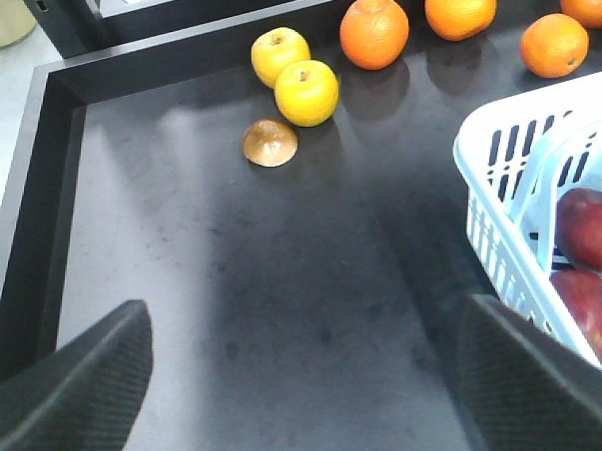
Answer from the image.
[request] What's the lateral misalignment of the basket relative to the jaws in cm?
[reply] Right by 16 cm.
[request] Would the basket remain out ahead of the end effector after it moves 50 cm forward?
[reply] No.
